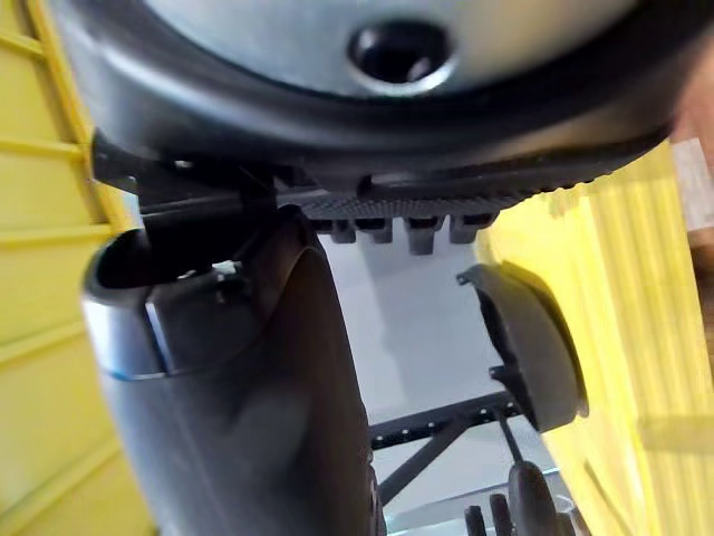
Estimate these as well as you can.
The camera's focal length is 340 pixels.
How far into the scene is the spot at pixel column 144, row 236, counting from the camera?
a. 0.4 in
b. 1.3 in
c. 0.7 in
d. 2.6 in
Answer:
d
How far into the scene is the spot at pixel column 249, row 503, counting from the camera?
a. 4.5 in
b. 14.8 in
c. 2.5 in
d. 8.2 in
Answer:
c
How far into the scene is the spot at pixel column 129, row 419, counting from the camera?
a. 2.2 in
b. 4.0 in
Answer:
a
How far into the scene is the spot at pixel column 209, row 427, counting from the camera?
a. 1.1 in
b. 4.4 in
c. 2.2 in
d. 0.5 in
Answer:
c
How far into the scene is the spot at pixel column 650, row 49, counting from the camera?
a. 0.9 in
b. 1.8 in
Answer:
b
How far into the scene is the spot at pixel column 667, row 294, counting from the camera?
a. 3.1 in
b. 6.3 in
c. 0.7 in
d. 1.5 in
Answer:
b
